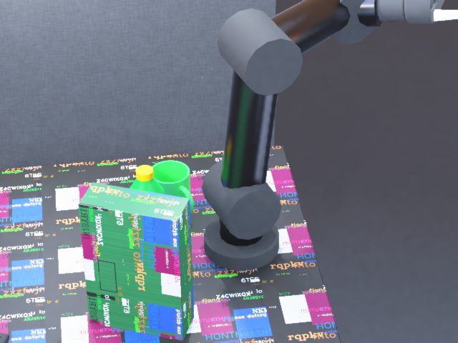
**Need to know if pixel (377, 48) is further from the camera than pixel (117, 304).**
yep

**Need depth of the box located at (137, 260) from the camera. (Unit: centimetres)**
206 centimeters

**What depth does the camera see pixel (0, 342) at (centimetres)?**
211 centimeters

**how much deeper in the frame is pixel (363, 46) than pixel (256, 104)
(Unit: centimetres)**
222 centimeters

